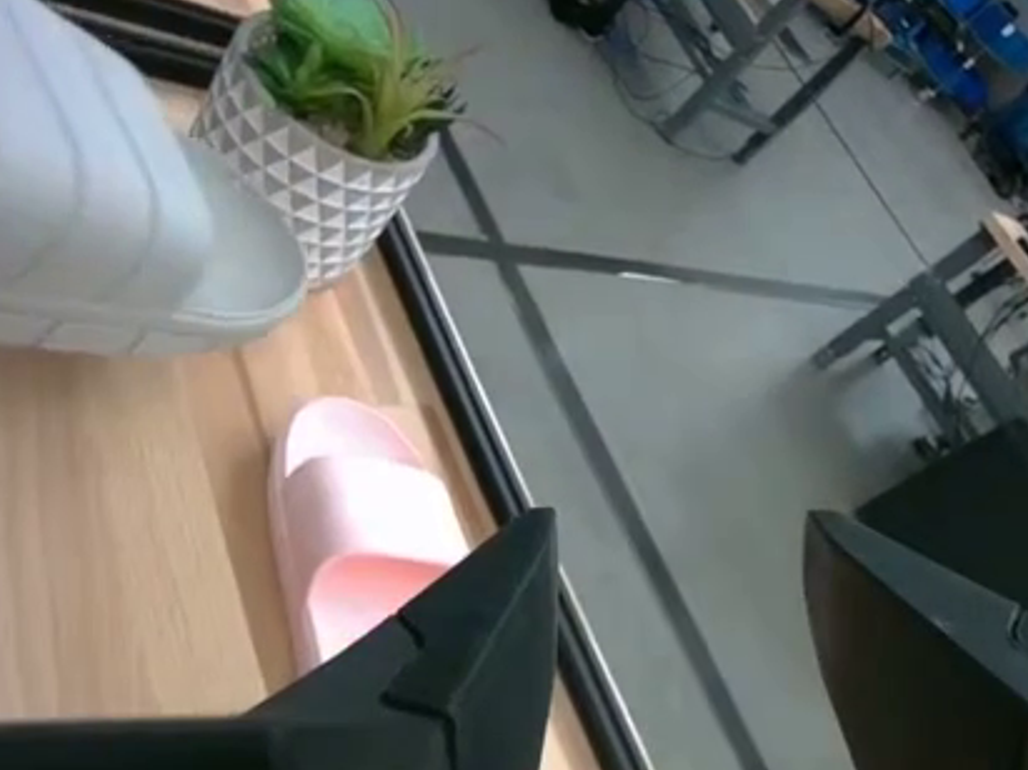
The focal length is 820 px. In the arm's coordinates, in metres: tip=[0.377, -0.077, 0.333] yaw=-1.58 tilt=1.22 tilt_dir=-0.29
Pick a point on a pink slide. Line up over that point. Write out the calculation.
Pink slide: pixel (368, 541)
Where the gripper would land: below the image
Gap right in the image: about 0.042 m
Gap up in the image: about 0.169 m
Image right, in the arm's axes = (cos(yaw), sin(yaw)) = (cos(-1.58), sin(-1.58)) = (-0.009, -1.000)
Image up, in the arm's axes = (-sin(yaw), cos(yaw)) = (1.000, -0.009)
Move = gap right * image right + gap up * image up = 0.042 * (-0.009, -1.000) + 0.169 * (1.000, -0.009) = (0.169, -0.044) m
New position = tip + move = (0.377, -0.077) + (0.169, -0.044) = (0.546, -0.121) m
Length of the move = sqrt(0.169^2 + (-0.044)^2) = 0.175 m
Lined up before the move (within 0.02 m)? 0.175 >= 0.02, so no
